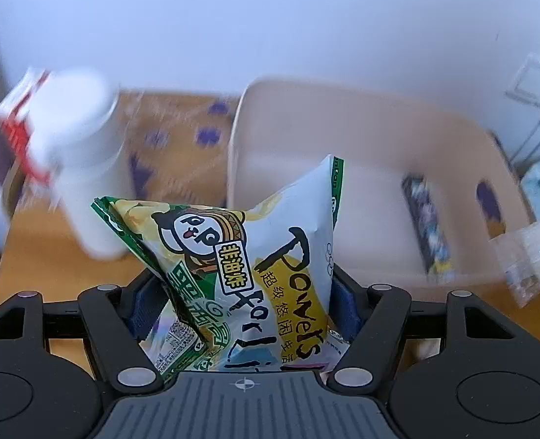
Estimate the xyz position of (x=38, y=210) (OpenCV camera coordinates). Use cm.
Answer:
(-25.1, -0.6, 34.1)

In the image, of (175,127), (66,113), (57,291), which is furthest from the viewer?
(175,127)

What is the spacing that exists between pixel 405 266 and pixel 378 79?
24.0cm

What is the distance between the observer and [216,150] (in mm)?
422

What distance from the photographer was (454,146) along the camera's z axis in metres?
0.385

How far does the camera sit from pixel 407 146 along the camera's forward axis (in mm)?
402

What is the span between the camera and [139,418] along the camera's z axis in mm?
51

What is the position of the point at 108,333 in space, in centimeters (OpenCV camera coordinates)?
(-3.7, 2.7, 7.6)

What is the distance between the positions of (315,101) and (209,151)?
0.463 feet

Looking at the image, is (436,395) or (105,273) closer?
(436,395)

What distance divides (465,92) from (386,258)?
10.88 inches

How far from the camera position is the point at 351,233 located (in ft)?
1.295

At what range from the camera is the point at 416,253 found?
15.72 inches

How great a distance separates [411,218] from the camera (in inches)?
16.68

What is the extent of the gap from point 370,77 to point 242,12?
0.184 metres

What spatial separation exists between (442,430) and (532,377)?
26 millimetres

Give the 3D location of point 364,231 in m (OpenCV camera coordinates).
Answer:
(0.105, 0.015, 0.399)

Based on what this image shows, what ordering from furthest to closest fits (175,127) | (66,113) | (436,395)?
(175,127) > (66,113) > (436,395)

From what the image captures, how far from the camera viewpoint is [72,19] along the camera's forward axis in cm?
34.5

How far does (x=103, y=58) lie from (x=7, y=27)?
146 millimetres

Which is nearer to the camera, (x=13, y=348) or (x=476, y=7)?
(x=13, y=348)

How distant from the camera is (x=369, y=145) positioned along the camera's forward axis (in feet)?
1.317

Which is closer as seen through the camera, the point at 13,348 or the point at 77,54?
the point at 13,348
